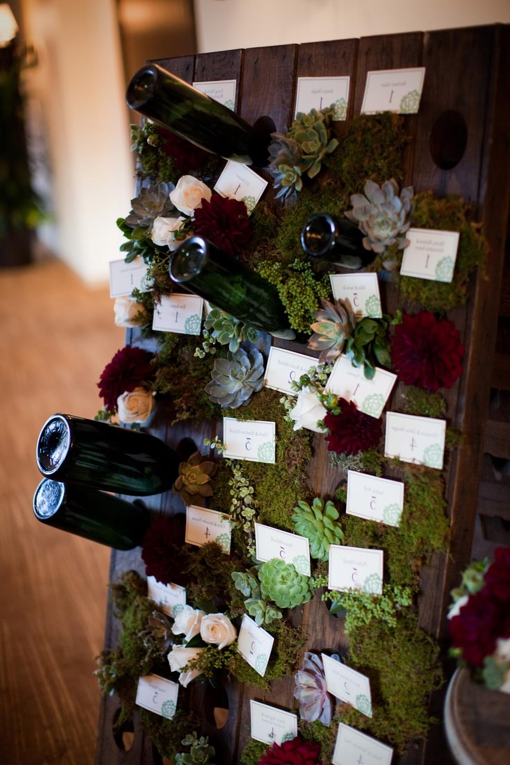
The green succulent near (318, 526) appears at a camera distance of 1.49 metres.
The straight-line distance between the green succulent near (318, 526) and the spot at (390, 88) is 0.67 metres.
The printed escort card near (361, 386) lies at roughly 1.42 metres from the camera.
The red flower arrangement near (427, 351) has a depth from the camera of 1.32 metres.
